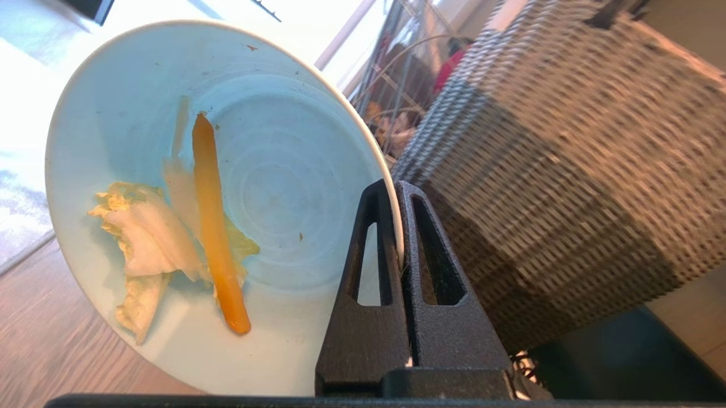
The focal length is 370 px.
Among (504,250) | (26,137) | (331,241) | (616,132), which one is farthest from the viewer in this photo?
(26,137)

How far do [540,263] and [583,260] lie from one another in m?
0.05

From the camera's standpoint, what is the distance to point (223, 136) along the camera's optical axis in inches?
6.36

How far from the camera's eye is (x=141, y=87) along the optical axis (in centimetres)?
12.9

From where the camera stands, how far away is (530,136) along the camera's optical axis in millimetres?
410

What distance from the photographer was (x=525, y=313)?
47.2cm

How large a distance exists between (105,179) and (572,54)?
1.391 ft

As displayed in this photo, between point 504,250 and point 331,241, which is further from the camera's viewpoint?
point 504,250

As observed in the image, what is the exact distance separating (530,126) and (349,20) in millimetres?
1152

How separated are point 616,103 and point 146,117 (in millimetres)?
413

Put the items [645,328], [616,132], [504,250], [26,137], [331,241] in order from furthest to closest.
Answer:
1. [26,137]
2. [645,328]
3. [504,250]
4. [616,132]
5. [331,241]

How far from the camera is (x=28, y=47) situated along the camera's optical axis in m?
1.16

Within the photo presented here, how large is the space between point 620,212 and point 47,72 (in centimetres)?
151.8

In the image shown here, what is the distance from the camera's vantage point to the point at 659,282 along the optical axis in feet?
1.29

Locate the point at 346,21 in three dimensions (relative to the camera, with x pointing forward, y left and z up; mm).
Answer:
(1363, 68, 697)

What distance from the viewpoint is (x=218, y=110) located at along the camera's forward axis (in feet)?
0.50

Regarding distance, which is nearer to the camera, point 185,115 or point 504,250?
point 185,115

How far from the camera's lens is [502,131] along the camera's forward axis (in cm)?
43.0

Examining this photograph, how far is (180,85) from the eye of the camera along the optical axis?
0.447 feet

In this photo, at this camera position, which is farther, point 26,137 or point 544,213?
point 26,137

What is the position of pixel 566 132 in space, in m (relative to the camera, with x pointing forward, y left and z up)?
(0.388, -0.218, 0.079)

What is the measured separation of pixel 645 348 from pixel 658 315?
6.6cm

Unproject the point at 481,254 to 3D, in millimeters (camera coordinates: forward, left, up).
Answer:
(466, -151, -63)
